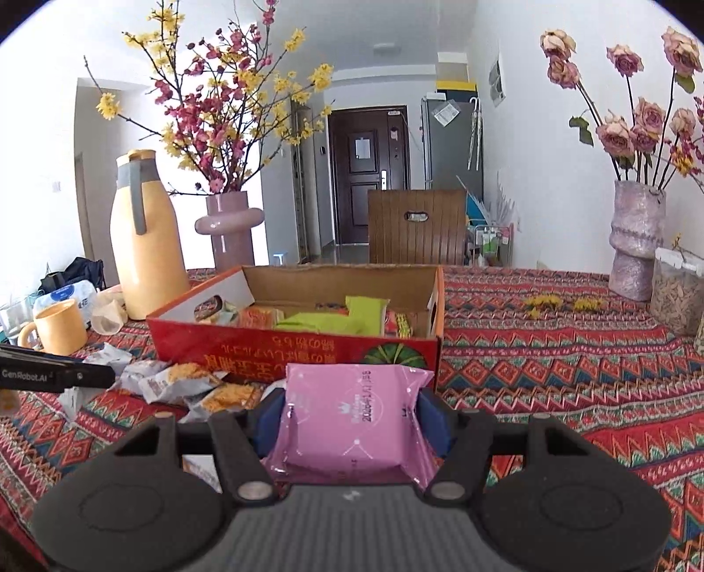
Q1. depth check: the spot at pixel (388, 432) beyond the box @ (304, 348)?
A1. No

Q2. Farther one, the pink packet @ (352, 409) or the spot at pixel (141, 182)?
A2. The spot at pixel (141, 182)

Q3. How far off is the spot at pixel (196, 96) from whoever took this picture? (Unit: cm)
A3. About 43.4 centimetres

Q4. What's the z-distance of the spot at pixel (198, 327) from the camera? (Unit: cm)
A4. About 30.6 centimetres

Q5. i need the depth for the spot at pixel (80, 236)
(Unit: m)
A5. About 2.055 metres

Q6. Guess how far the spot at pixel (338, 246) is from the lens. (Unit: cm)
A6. About 463.5 centimetres

